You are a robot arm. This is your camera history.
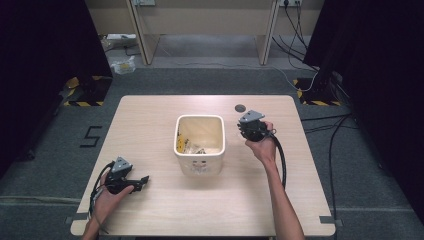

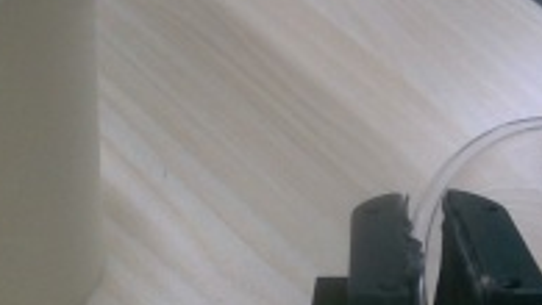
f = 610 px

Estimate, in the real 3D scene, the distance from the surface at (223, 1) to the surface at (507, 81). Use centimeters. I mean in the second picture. 13.7 cm
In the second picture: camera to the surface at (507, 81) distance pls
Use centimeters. 28.2 cm
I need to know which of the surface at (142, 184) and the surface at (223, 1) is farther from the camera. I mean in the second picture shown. the surface at (223, 1)
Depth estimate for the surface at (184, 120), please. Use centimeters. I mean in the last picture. 23.5 cm
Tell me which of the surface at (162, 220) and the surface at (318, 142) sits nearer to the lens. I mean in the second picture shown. the surface at (162, 220)
